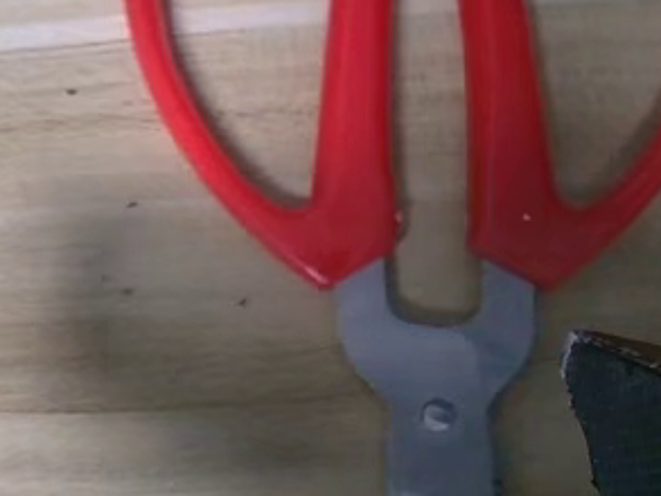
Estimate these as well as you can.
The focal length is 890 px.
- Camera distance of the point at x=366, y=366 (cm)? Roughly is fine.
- Roughly 13 cm.
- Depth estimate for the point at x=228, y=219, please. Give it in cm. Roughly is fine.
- Roughly 14 cm from the viewpoint.
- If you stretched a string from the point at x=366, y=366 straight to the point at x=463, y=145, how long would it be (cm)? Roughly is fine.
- approx 4 cm
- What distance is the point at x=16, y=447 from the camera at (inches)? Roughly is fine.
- Looks like 5 in.
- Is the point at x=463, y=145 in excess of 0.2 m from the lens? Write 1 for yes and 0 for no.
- 0
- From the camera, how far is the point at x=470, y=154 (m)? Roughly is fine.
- Depth: 0.14 m.
